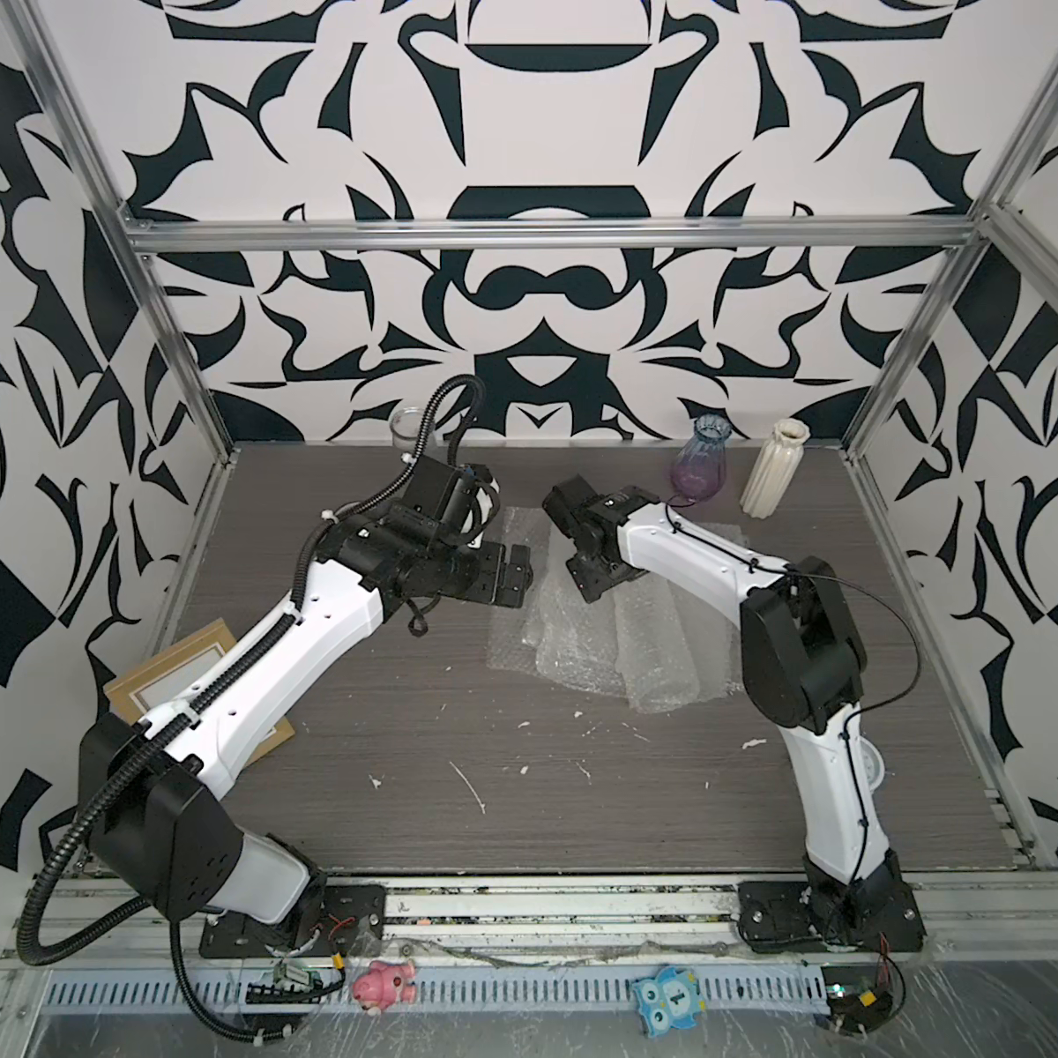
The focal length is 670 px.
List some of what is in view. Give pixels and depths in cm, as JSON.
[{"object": "purple blue glass vase", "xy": [703, 460], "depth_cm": 107.3}, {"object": "left bubble-wrapped roll", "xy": [650, 664], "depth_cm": 86.5}, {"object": "white ribbed ceramic vase", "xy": [779, 460], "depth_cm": 101.8}]
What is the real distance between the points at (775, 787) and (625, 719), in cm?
20.2
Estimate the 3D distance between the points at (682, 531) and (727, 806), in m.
0.41
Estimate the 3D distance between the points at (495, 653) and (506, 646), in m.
0.02
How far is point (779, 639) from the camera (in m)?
0.55
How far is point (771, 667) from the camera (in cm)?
56.4
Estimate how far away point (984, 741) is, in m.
0.94
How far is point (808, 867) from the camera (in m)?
0.68
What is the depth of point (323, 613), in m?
0.50
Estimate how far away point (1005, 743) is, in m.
0.92
